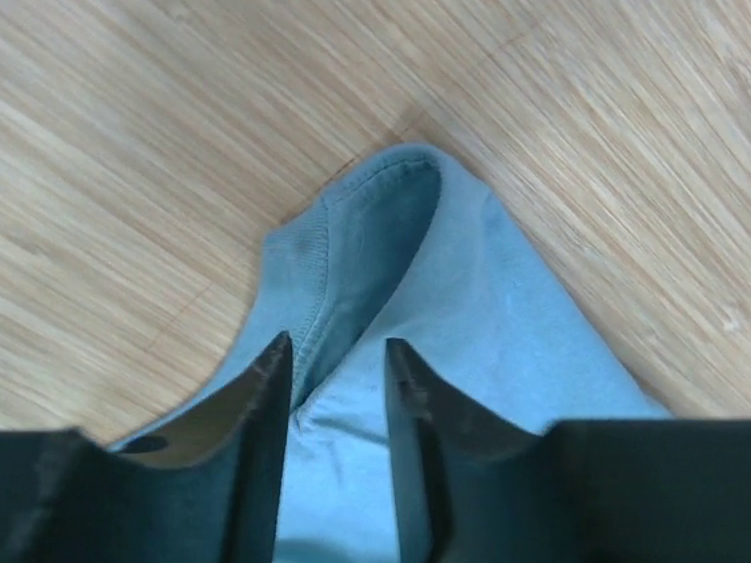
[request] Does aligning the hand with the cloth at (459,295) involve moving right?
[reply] Yes.
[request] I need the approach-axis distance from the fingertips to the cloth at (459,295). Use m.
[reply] 0.027 metres.
